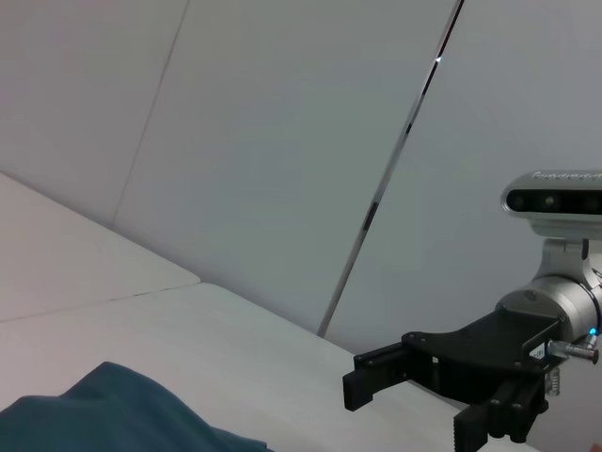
distance camera the surface at (195,390)
[centimeters] Tell me briefly.
Answer:
52.0 centimeters.
Can you tell how far the surface at (488,270) is from the camera? [centimeters] Tell me briefly.
Answer:
I'd say 75.2 centimeters.
From this vantage point, how far off is the surface at (350,314)? [centimeters] Tell me briefly.
Answer:
Looks like 81.2 centimeters.
how about the surface at (353,189), is it farther than 130 centimeters from the camera
Yes or no?
Answer:
No
How far into the scene is the surface at (509,234), counting from the camera? [centimeters] Tell me briefly.
Answer:
Its depth is about 74.2 centimeters.
What's the camera depth reading for the surface at (366,202)? [centimeters] Tell me briefly.
Answer:
79.6 centimeters, roughly.
what is distance of the surface at (15,333) to the camera
[centimeters] Tell me briefly.
Answer:
Roughly 49.6 centimeters.
Kindly provide the distance between the surface at (15,333) and the surface at (488,270). [centimeters] Tell me briefly.
Answer:
Approximately 55.6 centimeters.
